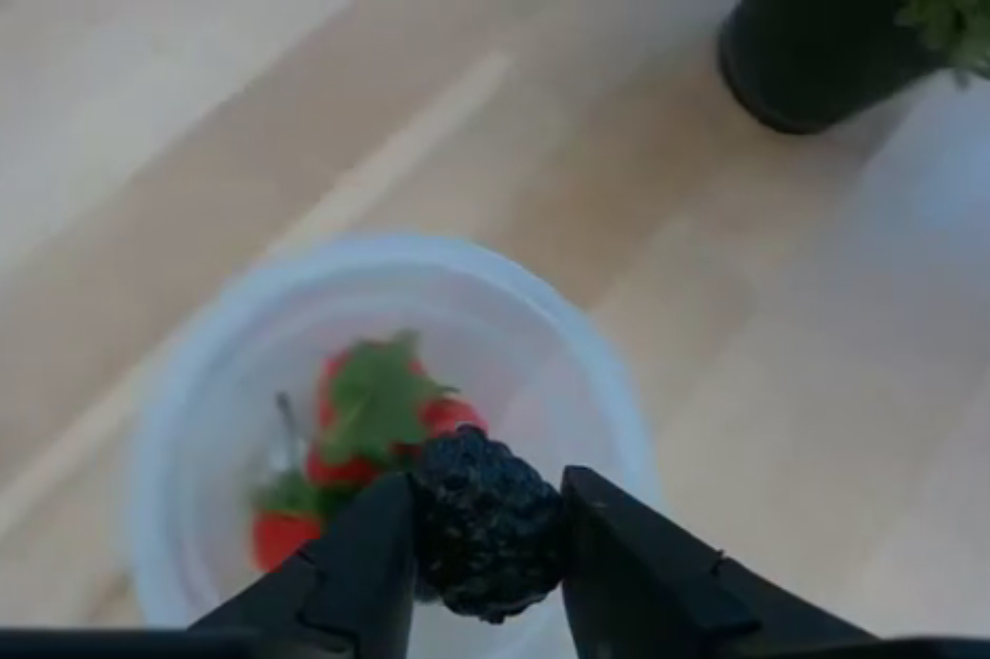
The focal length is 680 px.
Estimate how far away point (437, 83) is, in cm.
25.2
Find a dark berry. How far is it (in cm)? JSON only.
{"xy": [493, 540], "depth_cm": 9.4}
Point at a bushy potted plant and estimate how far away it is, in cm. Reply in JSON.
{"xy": [822, 55], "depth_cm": 23.1}
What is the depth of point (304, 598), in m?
0.065
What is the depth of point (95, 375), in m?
0.206
